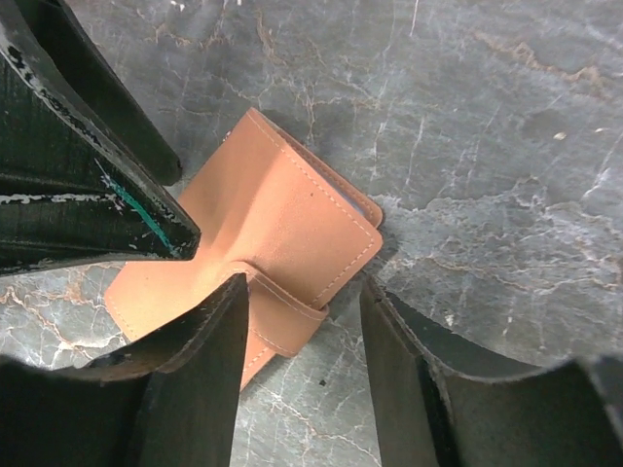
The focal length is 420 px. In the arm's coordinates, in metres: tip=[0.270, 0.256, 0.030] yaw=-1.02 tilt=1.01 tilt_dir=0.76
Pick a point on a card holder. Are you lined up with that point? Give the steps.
Card holder: pixel (285, 219)
Where the gripper would land if lowered straight down: (310, 281)
Error right in the picture ≈ -0.009 m
Error up in the picture ≈ 0.024 m
Picture right, in the arm's axes = (cos(yaw), sin(yaw)) = (cos(-1.02), sin(-1.02)) = (0.523, -0.852)
Picture up, in the arm's axes = (-sin(yaw), cos(yaw)) = (0.852, 0.523)
Move = error right × picture right + error up × picture up = -0.009 × (0.523, -0.852) + 0.024 × (0.852, 0.523) = (0.016, 0.020) m
Goal = tip + move = (0.270, 0.256) + (0.016, 0.020) = (0.286, 0.276) m
Distance to move = √(0.016² + 0.020²) = 0.026 m
Lined up (within 0.02 m)? 0.026 ≥ 0.02, so no
